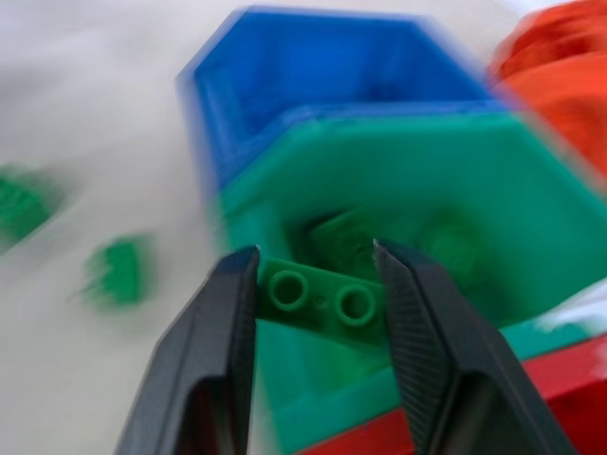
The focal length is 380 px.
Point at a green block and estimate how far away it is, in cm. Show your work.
Position in the image: (340, 307)
Endpoints: (317, 332), (332, 272)
Span in the image = sqrt((332 - 317)^2 + (332 - 272)^2) = 62 px
True span ≈ 1.5 cm
Distance = focal length * true span / span in the image = 380 * 1.5 / 62 = 9.2 cm
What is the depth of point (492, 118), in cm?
18.7
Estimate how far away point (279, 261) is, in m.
0.090
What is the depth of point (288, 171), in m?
0.161
